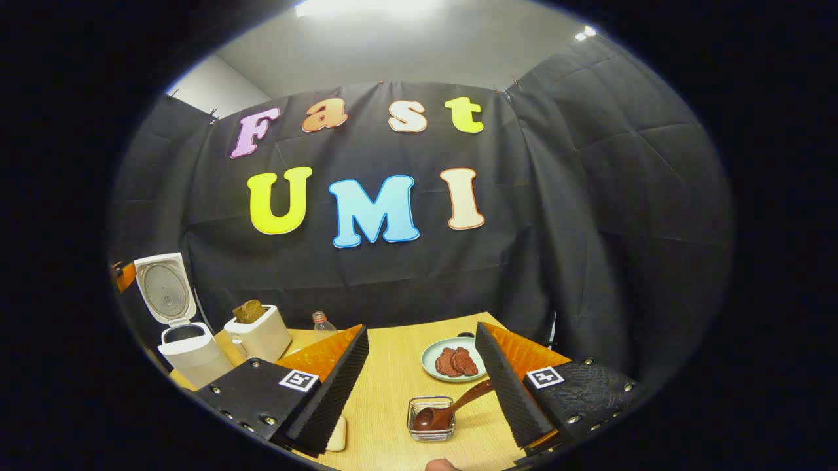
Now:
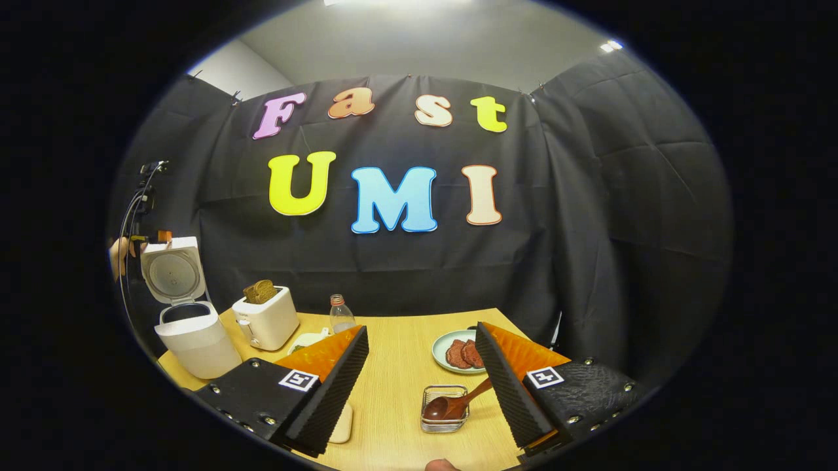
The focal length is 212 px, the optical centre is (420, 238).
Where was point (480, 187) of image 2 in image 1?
[460, 190]
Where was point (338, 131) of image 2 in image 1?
[313, 145]
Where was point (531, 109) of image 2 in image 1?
[507, 106]
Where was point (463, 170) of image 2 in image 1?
[442, 175]
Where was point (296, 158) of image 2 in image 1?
[273, 176]
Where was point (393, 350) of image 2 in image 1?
[383, 361]
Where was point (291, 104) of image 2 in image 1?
[265, 121]
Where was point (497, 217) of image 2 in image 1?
[480, 220]
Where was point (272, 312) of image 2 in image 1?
[263, 330]
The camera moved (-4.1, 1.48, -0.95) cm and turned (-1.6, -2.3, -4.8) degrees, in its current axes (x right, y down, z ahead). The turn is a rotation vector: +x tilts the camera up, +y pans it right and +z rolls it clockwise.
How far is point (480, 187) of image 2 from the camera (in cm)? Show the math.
Match in image 1: (460, 190)
Lens distortion: too large to triangulate
Estimated depth: about 94.2 cm
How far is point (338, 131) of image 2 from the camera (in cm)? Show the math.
Match in image 1: (313, 145)
Lens distortion: too large to triangulate
Estimated depth: about 86.1 cm
